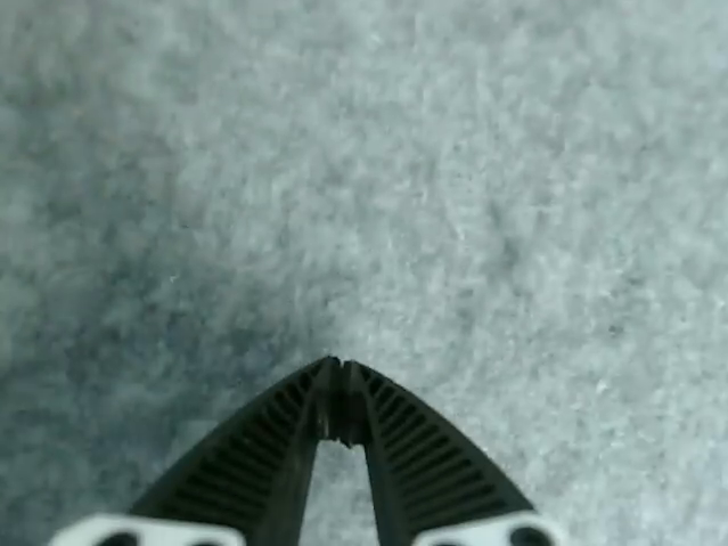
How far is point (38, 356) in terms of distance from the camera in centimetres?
12.9

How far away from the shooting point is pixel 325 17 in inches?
5.67

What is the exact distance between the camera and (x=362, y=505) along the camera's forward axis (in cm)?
12.8

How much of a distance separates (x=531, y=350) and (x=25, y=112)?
146 mm

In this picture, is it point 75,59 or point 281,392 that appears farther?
point 75,59

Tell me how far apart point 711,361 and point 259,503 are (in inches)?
4.96

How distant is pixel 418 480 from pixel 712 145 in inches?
5.17

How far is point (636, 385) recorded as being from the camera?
0.137 m

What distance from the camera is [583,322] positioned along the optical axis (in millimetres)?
138

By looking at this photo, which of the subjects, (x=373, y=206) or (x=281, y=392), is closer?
(x=281, y=392)

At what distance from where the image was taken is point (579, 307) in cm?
13.9

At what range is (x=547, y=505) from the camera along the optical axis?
0.132m

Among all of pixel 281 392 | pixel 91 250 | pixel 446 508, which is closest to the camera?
pixel 446 508

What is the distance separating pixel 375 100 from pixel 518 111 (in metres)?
0.041

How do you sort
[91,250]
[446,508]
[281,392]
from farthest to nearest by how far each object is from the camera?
[91,250] > [281,392] > [446,508]

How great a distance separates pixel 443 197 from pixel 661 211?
0.204 ft

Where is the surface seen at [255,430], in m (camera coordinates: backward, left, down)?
(-0.097, 0.020, 0.029)

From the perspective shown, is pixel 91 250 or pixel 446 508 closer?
pixel 446 508

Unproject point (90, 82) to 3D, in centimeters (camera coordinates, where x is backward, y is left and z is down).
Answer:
(-13.8, 7.2, -5.0)

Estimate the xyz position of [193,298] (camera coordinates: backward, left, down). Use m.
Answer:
(-0.133, 0.044, 0.006)

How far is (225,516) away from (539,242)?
10.3 centimetres

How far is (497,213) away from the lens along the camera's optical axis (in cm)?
14.0

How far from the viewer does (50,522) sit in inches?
4.89
